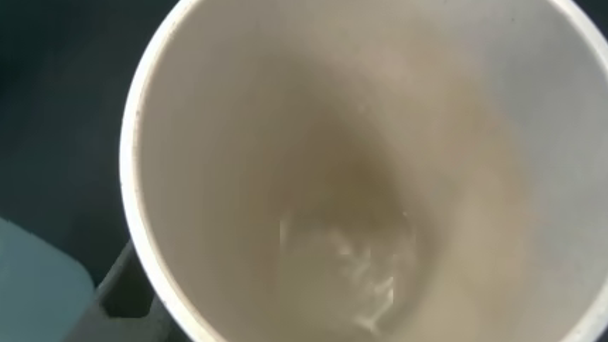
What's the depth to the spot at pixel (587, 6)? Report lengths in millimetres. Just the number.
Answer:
373
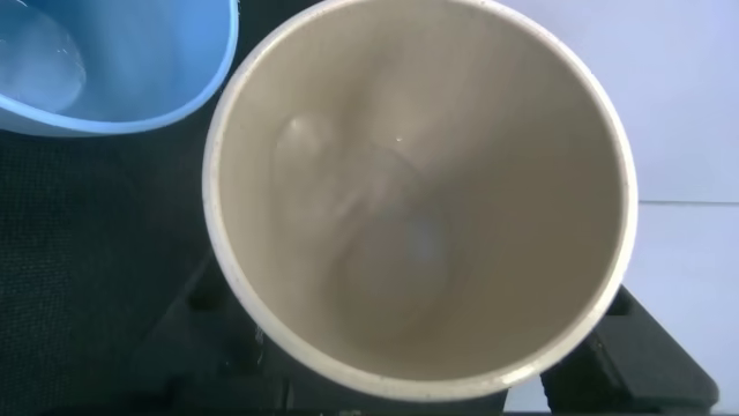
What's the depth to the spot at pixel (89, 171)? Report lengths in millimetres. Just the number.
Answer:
178
